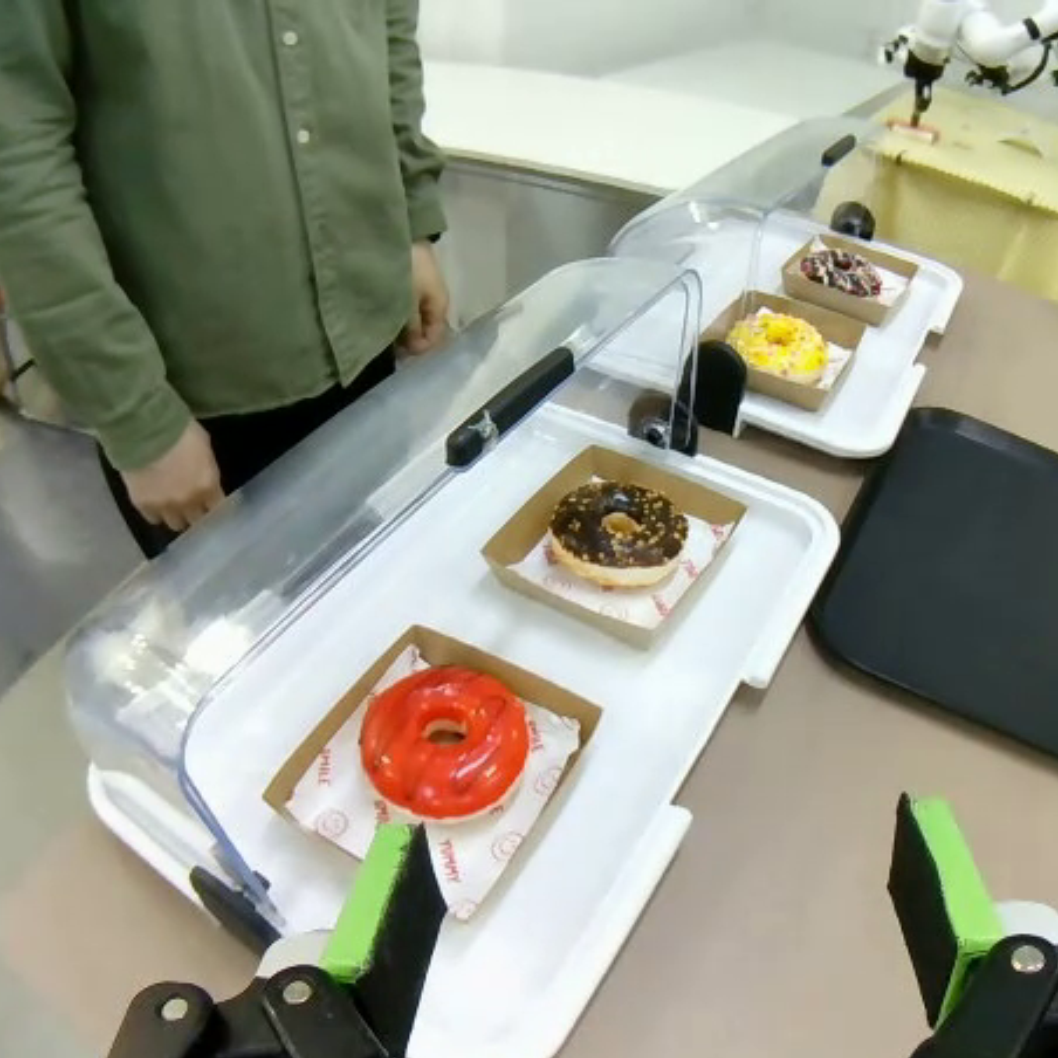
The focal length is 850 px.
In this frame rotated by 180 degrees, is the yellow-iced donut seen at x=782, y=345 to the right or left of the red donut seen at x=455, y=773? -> Left
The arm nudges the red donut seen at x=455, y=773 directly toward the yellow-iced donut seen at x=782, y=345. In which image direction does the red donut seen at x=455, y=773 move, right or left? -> Right
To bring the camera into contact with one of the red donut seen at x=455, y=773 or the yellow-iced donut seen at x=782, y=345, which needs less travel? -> The red donut
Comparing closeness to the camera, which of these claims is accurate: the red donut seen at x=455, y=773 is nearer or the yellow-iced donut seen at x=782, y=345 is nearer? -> The red donut is nearer
